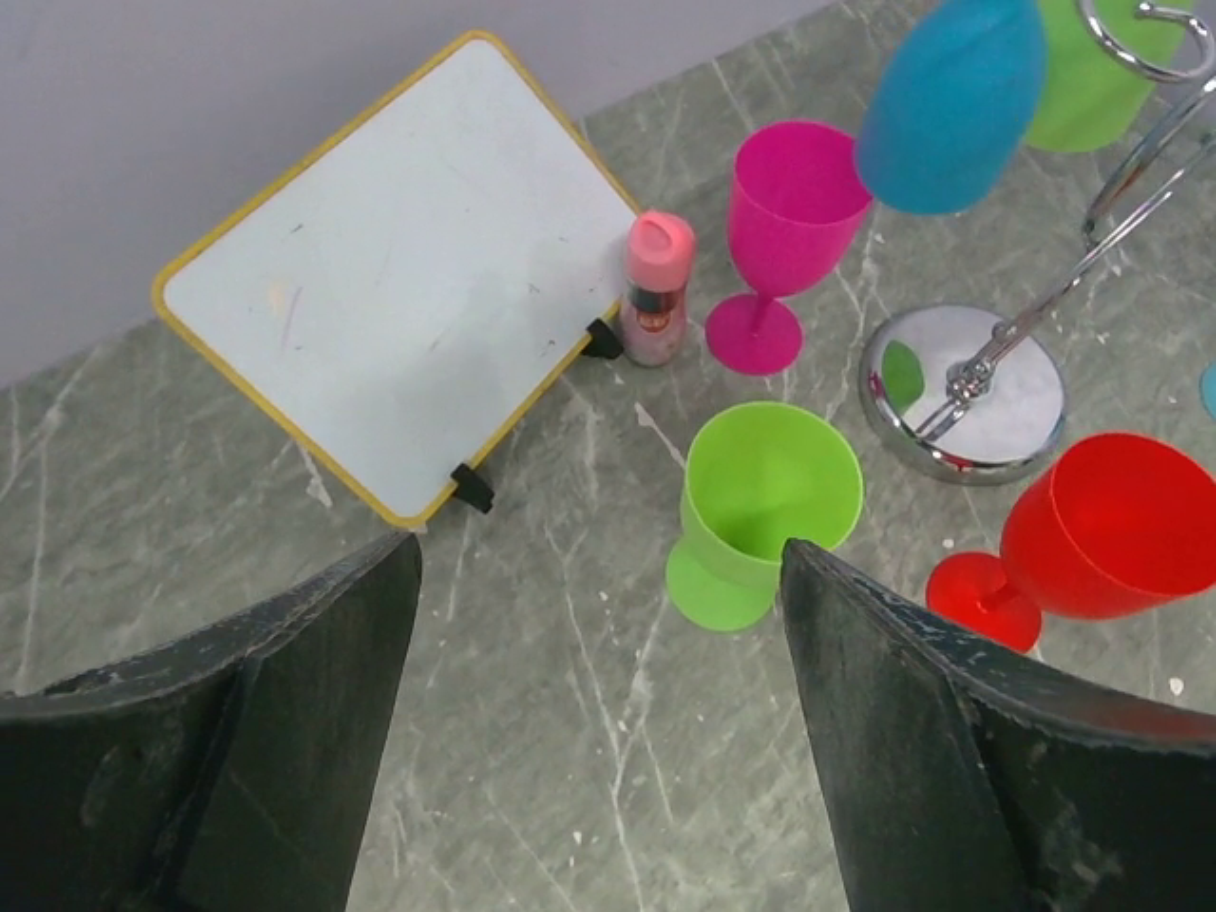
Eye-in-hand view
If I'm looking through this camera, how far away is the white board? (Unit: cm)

48.5

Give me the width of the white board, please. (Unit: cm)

20.9

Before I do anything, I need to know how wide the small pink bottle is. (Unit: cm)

3.6

